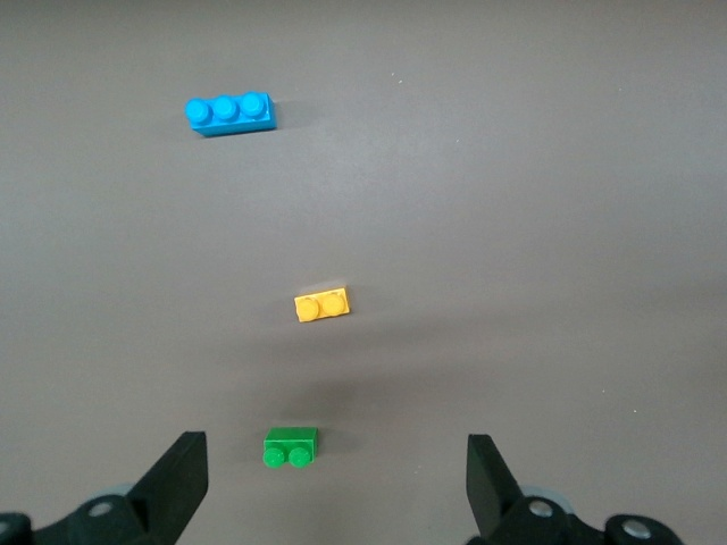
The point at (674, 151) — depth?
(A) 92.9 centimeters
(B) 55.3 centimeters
B
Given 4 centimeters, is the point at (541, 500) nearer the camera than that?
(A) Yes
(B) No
B
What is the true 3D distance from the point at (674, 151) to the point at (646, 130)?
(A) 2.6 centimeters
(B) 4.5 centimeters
B
